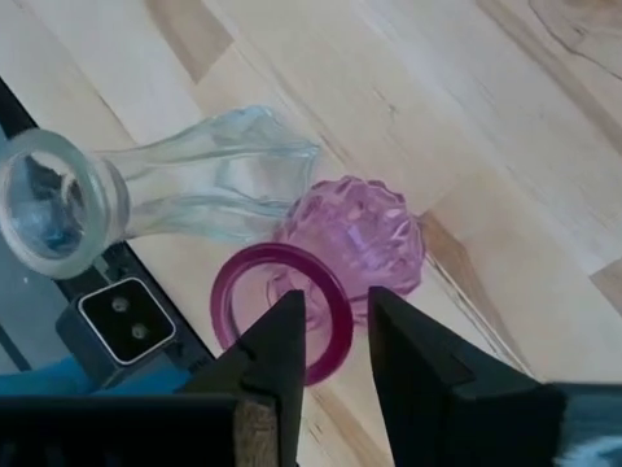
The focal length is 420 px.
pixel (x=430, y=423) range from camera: 68 mm
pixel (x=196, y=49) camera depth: 217 mm
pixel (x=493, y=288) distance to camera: 192 mm
